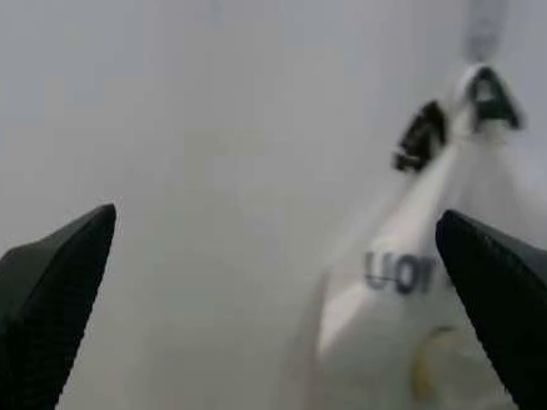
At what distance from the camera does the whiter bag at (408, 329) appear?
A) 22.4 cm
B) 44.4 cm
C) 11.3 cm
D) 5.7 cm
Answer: B) 44.4 cm
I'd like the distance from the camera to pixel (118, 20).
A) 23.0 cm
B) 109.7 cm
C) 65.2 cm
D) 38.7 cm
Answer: D) 38.7 cm
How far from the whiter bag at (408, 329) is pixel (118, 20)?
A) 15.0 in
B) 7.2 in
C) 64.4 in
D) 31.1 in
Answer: A) 15.0 in
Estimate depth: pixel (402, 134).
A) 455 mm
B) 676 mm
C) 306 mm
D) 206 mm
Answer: A) 455 mm
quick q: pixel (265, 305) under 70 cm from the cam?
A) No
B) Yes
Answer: B) Yes
